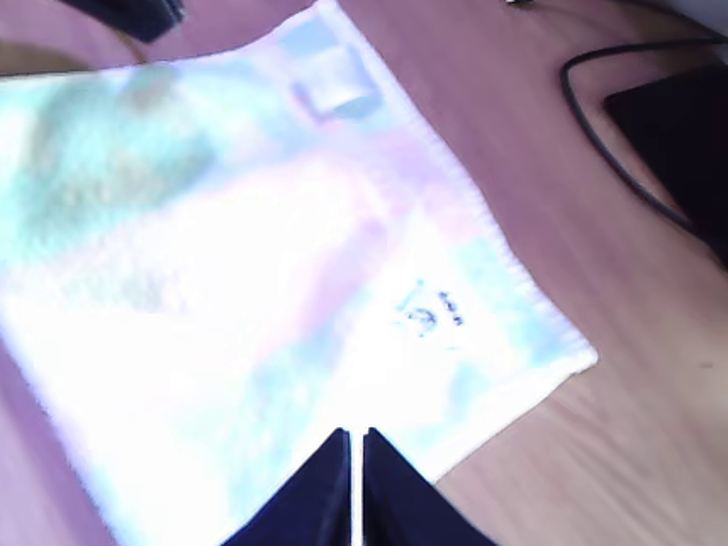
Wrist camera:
farther from camera: the point at (x=487, y=516) than the point at (x=133, y=501)?
Answer:
yes
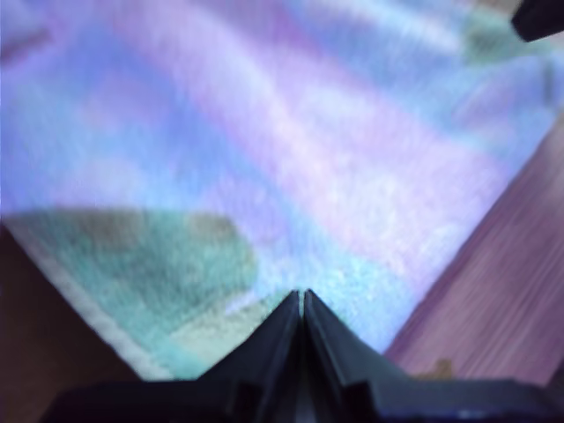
farther from camera: the towel @ (x=291, y=132) than the point at (x=178, y=347)?
Answer:
yes
